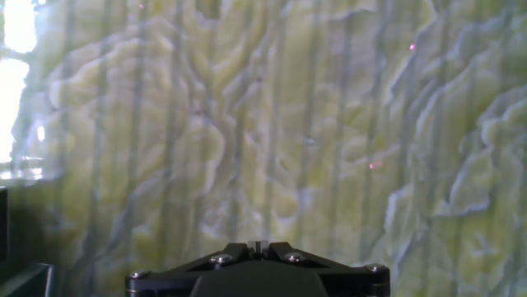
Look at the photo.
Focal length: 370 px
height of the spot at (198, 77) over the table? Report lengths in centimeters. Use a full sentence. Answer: The spot at (198, 77) is 0.0 cm above the table.
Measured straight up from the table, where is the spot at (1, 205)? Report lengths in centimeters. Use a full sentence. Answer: Relative to the table, the height of the spot at (1, 205) is 3.9 cm.
